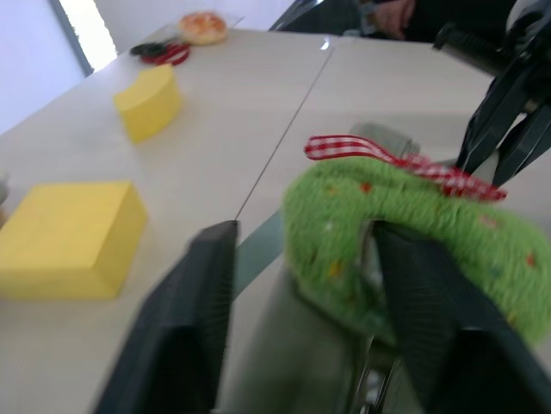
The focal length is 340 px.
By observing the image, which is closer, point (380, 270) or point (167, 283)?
point (167, 283)

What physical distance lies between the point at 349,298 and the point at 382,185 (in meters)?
0.034

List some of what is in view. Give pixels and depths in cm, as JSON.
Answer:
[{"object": "plush", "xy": [335, 232], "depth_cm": 9.3}]

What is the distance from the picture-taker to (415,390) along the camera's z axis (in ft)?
0.269

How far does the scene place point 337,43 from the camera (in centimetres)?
63.7

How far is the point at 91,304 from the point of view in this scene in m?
0.279

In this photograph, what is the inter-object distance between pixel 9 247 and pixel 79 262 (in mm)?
64

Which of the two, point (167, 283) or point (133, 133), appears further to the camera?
point (133, 133)

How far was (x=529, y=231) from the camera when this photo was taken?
0.291ft

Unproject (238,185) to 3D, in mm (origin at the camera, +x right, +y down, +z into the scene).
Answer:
(-40, -24, 364)

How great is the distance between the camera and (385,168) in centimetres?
9.7

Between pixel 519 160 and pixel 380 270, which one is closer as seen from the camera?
pixel 380 270

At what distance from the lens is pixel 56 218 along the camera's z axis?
0.918 feet

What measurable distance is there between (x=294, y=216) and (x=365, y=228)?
0.020 metres

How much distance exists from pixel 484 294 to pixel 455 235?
1.8 centimetres

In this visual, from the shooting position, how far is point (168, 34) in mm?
649

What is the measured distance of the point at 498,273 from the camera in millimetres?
84

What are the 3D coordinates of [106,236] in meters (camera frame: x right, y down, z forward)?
(-0.133, 0.022, 0.265)
